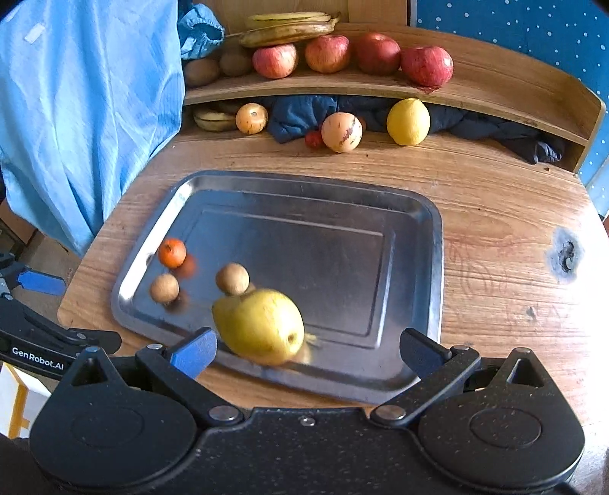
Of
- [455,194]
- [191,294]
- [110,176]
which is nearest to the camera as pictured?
[191,294]

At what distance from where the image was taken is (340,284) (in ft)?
0.776

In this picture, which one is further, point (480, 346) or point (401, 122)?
point (401, 122)

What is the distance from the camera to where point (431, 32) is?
281mm

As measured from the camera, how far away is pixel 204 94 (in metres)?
0.355

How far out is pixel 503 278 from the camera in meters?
0.218

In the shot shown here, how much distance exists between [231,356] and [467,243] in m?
0.232

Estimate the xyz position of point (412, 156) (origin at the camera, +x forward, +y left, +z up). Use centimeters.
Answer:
(31.9, -12.9, 13.2)

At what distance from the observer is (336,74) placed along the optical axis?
1.098 feet

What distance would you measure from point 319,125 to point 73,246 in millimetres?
428

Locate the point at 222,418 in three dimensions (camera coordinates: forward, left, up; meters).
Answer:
(0.053, 0.018, -0.034)

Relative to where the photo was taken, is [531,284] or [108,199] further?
[108,199]

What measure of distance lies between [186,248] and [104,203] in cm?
17.6

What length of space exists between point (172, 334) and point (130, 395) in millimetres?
173

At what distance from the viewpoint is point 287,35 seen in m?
0.277

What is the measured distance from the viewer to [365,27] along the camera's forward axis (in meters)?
0.303

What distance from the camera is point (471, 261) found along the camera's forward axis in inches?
9.15

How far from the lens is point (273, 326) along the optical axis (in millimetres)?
173

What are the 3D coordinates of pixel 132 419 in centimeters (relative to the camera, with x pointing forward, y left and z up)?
(4.6, 3.8, -3.4)

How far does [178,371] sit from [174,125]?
44.9 centimetres

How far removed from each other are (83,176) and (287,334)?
0.373m

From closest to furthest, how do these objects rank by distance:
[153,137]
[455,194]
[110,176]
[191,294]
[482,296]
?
[482,296]
[191,294]
[455,194]
[110,176]
[153,137]

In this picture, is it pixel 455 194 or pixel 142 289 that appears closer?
pixel 142 289
